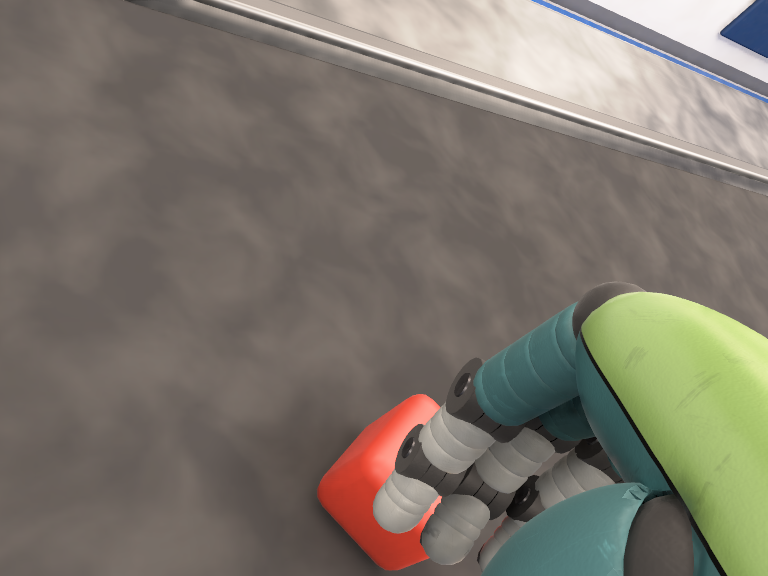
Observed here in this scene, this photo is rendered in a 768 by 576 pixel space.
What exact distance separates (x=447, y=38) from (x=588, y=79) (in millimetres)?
207

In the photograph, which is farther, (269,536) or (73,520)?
(269,536)

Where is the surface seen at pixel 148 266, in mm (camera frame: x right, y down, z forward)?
(-124, -11, 378)

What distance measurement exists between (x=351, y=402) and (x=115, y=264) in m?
0.146

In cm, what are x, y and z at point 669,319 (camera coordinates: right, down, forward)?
(4.7, 0.5, 11.8)

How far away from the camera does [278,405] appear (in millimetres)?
378

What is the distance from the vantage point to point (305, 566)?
1.125ft

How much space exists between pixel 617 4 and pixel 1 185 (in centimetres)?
318.9

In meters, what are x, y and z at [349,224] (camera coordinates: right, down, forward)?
(-0.023, -0.042, 0.473)

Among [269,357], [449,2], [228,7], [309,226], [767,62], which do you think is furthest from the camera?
[767,62]

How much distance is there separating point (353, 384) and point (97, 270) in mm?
150

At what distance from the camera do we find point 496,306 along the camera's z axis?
51.1cm

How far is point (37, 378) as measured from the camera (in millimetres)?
321

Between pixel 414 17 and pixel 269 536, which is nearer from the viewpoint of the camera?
pixel 269 536

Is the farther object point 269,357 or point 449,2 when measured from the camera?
point 449,2

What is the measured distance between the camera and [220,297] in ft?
1.287

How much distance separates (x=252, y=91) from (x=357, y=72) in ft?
0.350

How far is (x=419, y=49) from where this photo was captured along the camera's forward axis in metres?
0.649

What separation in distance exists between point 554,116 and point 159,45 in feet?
1.337

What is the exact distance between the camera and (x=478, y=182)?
0.574 metres

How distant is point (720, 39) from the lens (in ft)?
11.182

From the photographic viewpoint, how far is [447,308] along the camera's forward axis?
483 millimetres

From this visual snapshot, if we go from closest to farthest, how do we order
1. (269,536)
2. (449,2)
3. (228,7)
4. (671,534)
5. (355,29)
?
(671,534) < (269,536) < (228,7) < (355,29) < (449,2)
